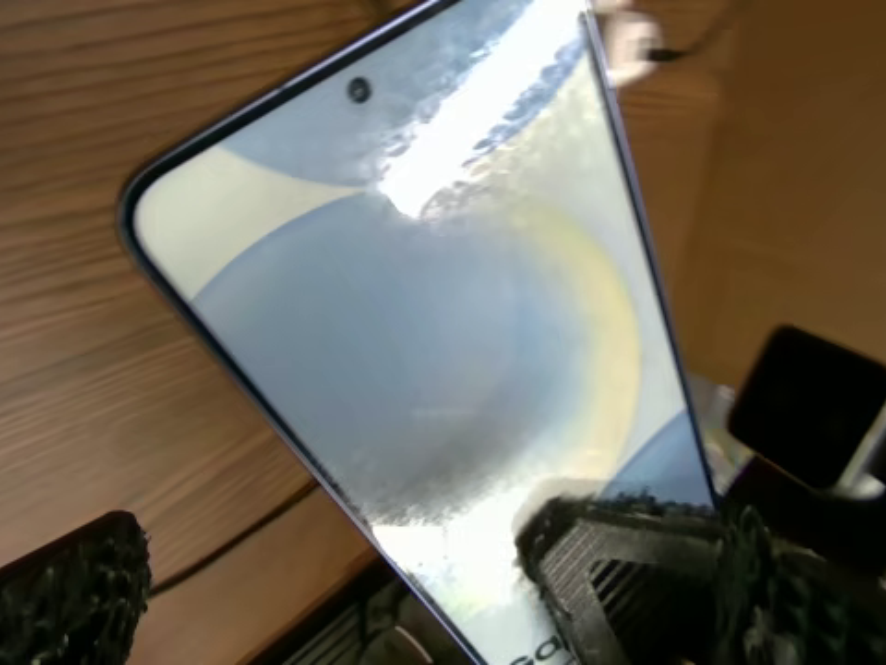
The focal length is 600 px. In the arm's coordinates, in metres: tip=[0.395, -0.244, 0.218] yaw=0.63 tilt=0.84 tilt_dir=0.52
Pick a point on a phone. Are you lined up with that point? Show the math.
Phone: pixel (388, 237)
Where the gripper would land if lowered straight down: (331, 467)
Offset right in the picture: about 0.013 m
Offset up in the picture: about 0.042 m
Picture right, in the arm's axes = (cos(yaw), sin(yaw)) = (cos(0.63), sin(0.63)) = (0.808, 0.589)
Picture up, in the arm's axes = (-sin(yaw), cos(yaw)) = (-0.589, 0.808)
Move = offset right * picture right + offset up * picture up = 0.013 * (0.808, 0.589) + 0.042 * (-0.589, 0.808) = (-0.014, 0.042) m
Goal = tip + move = (0.395, -0.244) + (-0.014, 0.042) = (0.381, -0.202) m
Length of the move = sqrt((-0.014)^2 + 0.042^2) = 0.044 m
Lined up (within 0.02 m)? 0.044 >= 0.02, so no
